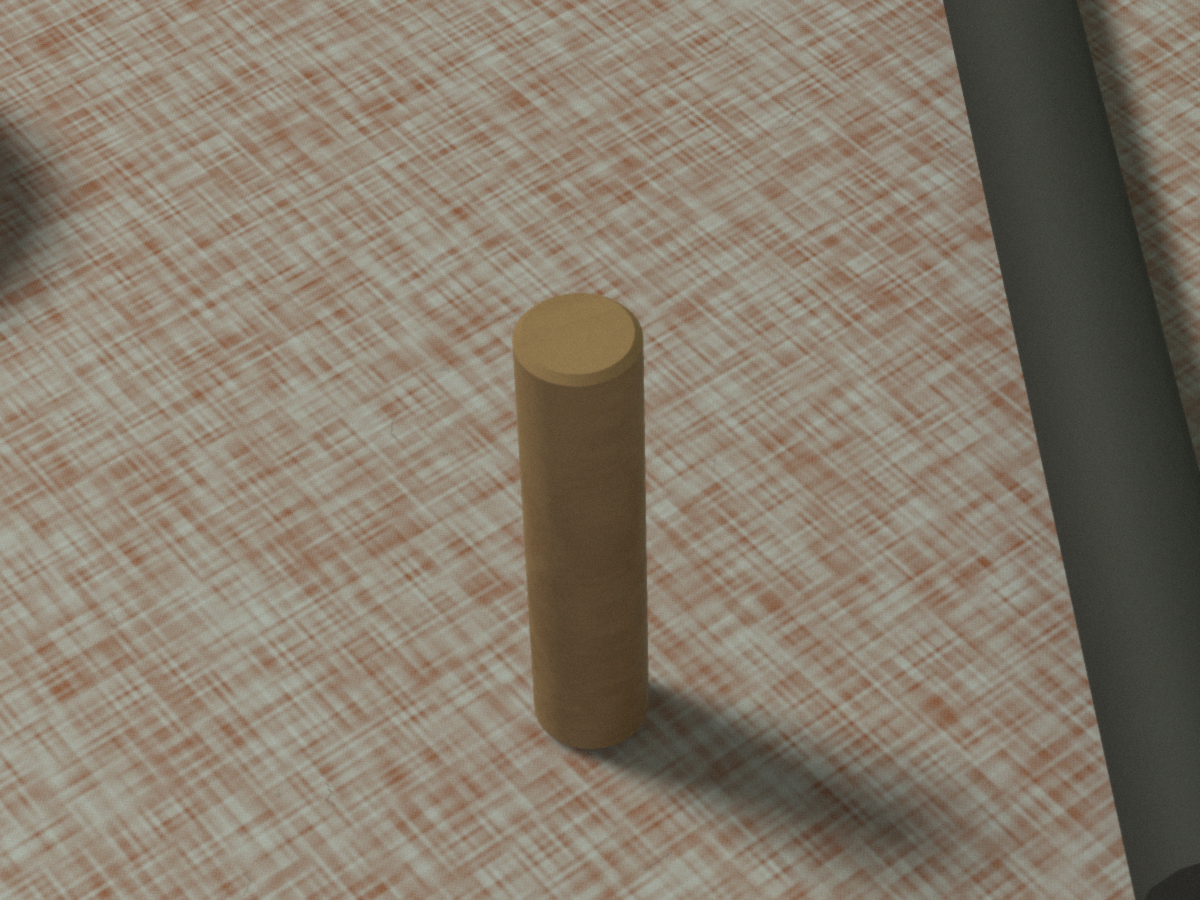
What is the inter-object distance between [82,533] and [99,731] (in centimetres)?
4.2

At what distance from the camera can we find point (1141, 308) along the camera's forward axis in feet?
1.67

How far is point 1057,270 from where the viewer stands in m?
0.52

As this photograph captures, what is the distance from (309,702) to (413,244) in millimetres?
106

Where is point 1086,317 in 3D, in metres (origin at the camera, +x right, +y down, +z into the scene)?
(0.081, -0.022, 0.506)

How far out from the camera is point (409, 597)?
1.645 ft

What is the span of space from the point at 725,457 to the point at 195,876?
119mm

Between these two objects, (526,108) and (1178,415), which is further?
(526,108)

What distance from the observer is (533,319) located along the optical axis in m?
0.42

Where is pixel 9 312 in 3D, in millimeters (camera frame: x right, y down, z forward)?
(-106, -25, 548)

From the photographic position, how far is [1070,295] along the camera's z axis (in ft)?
1.68

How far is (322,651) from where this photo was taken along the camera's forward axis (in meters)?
0.49

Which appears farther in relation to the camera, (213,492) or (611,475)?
(213,492)

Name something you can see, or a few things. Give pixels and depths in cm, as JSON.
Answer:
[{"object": "cylinder", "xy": [584, 515], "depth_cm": 43.7}]

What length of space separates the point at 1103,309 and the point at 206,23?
0.647 ft

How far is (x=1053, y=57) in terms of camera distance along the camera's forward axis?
0.55m

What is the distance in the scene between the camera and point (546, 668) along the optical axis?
467 millimetres

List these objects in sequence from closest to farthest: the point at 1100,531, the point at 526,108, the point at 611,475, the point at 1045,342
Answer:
the point at 611,475 < the point at 1100,531 < the point at 1045,342 < the point at 526,108
